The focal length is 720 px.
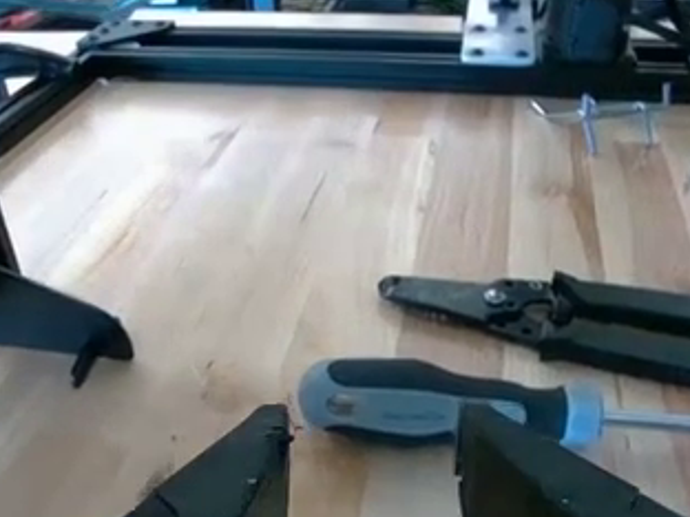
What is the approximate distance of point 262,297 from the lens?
0.326 metres

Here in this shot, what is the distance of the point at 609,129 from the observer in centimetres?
46.0

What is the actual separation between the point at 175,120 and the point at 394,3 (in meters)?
2.190

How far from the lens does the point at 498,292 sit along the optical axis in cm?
30.6

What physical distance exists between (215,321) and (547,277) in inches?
5.98

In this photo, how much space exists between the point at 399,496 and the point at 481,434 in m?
0.150

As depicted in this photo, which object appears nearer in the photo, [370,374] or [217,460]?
[217,460]

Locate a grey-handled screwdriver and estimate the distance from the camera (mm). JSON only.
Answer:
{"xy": [436, 403], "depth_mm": 237}

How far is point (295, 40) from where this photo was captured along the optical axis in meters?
0.567

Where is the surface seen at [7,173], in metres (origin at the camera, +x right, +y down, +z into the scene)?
(-0.208, -0.052, 0.436)

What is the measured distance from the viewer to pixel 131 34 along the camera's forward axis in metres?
0.584

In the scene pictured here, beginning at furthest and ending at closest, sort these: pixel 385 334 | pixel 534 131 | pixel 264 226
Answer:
1. pixel 534 131
2. pixel 264 226
3. pixel 385 334

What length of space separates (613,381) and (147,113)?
36.4 centimetres

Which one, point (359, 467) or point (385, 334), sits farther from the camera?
point (385, 334)

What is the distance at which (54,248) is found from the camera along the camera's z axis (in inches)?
14.38

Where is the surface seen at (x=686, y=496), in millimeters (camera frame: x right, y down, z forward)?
(111, 77, 231)

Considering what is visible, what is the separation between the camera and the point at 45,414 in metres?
0.267

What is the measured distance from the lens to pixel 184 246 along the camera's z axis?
0.362m
